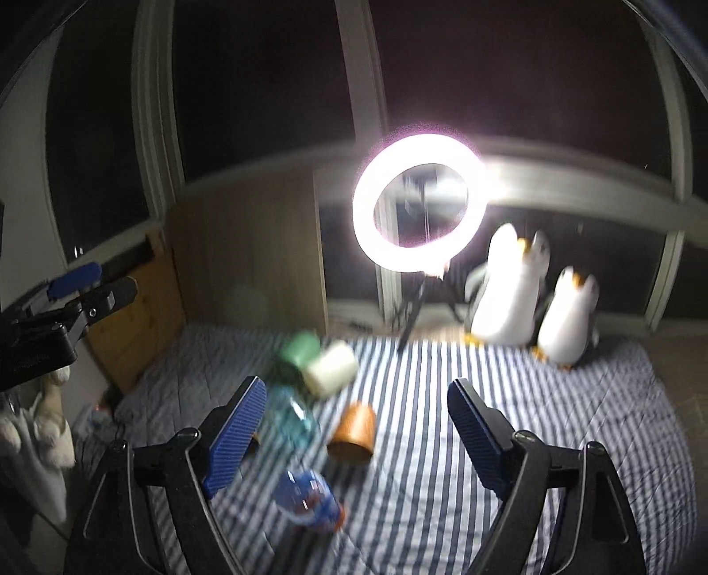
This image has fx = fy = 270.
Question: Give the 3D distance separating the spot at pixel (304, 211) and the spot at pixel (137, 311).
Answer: About 67.3 centimeters.

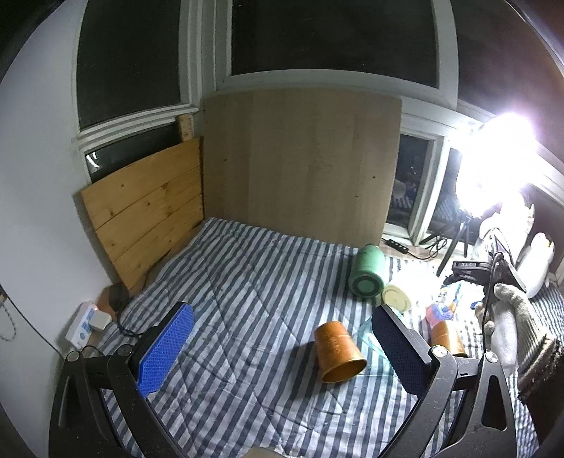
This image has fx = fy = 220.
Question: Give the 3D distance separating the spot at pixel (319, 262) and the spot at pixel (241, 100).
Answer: About 55.6 centimeters.

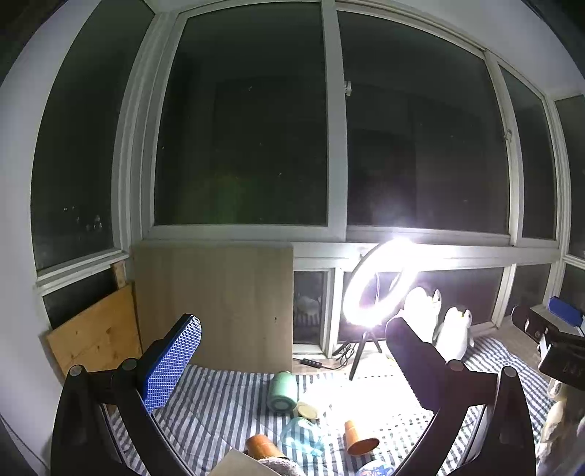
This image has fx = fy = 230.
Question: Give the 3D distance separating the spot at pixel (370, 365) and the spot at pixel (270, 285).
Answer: About 49.4 centimeters.

